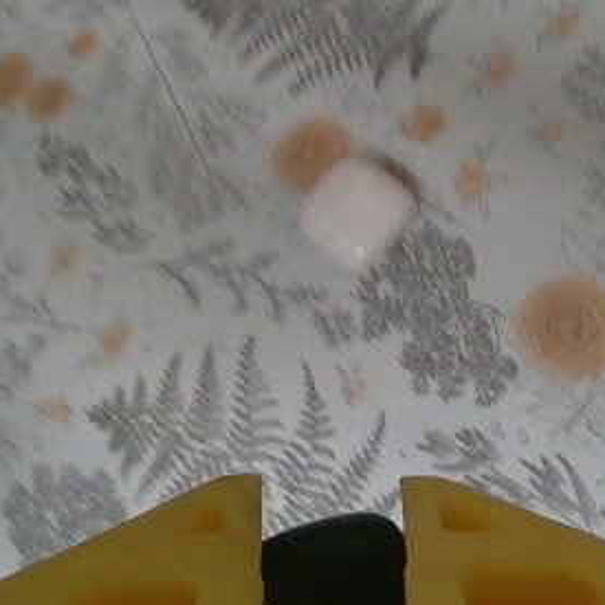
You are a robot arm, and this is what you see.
lens-to-small white rounded block at [355, 214] distance ... 37.7 centimetres
required jaw opening for the small white rounded block at [355, 214] ... 4.3 centimetres
